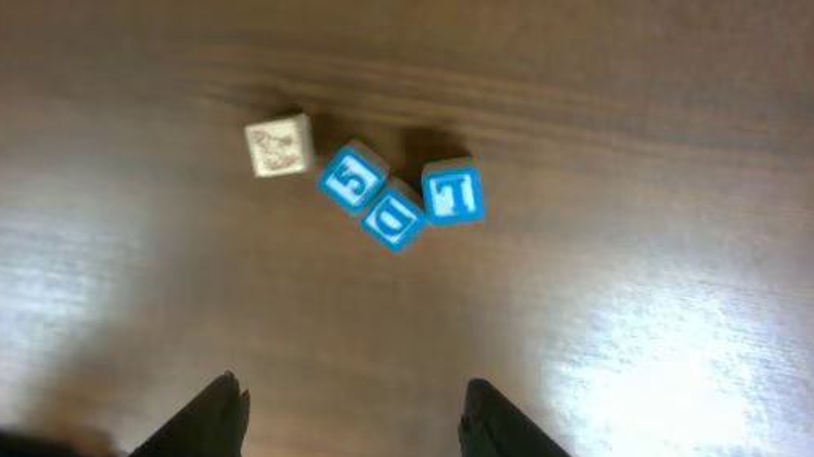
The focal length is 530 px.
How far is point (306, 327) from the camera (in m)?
0.362
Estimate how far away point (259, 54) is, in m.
0.307
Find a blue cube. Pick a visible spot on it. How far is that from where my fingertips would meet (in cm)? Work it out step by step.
Where the fingertips would meet: at (347, 403), depth ~ 9.5 cm
Blue cube: at (453, 188), depth ~ 27.4 cm
Forward = object depth - fingertip depth = 27.4 - 9.5 = 17.9 cm
Right of the fingertips ~ 5.5 cm
Down from the fingertips ~ -4.7 cm
Distance = sqrt(forward**2 + right**2 + down**2) = sqrt(17.9**2 + 5.5**2 + (-4.7)**2) = 19.3 cm
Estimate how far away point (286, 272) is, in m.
0.351
